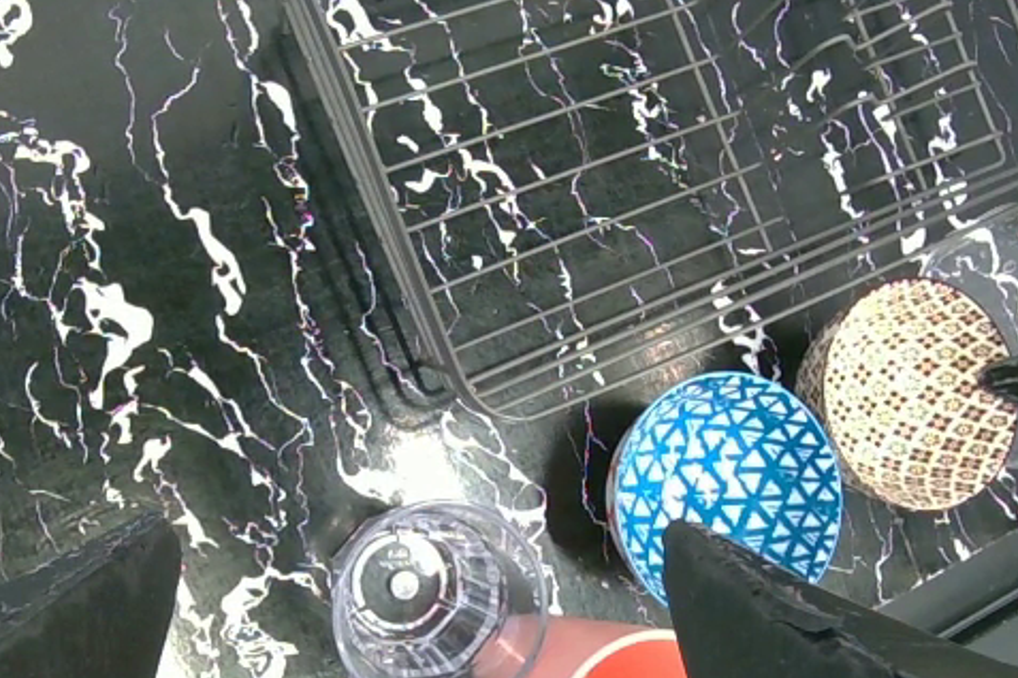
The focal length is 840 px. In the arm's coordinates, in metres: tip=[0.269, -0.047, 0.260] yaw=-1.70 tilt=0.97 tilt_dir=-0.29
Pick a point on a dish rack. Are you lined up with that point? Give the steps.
Dish rack: at (641, 133)
Going straight down, the gripper lands at: (306, 510)
Error right in the image ≈ 0.171 m
Error up in the image ≈ 0.203 m
Image right, in the arm's axes = (cos(yaw), sin(yaw)) = (cos(-1.70), sin(-1.70)) = (-0.129, -0.992)
Image up, in the arm's axes = (-sin(yaw), cos(yaw)) = (0.992, -0.129)
Move = error right · image right + error up · image up = 0.171 · (-0.129, -0.992) + 0.203 · (0.992, -0.129) = (0.179, -0.196) m
New position = tip + move = (0.269, -0.047) + (0.179, -0.196) = (0.448, -0.243) m
Distance to move = √(0.179² + (-0.196)²) = 0.265 m
Lined up (within 0.02 m)? 0.265 ≥ 0.02, so no
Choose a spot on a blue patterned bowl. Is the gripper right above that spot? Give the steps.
Blue patterned bowl: at (726, 457)
Going straight down, the gripper lands at: (306, 510)
Error right in the image ≈ 0.206 m
Error up in the image ≈ 0.029 m
Image right, in the arm's axes = (cos(yaw), sin(yaw)) = (cos(-1.70), sin(-1.70)) = (-0.129, -0.992)
Image up, in the arm's axes = (-sin(yaw), cos(yaw)) = (0.992, -0.129)
Move = error right · image right + error up · image up = 0.206 · (-0.129, -0.992) + 0.029 · (0.992, -0.129) = (0.002, -0.208) m
New position = tip + move = (0.269, -0.047) + (0.002, -0.208) = (0.271, -0.255) m
Distance to move = √(0.002² + (-0.208)²) = 0.208 m
Lined up (within 0.02 m)? 0.208 ≥ 0.02, so no
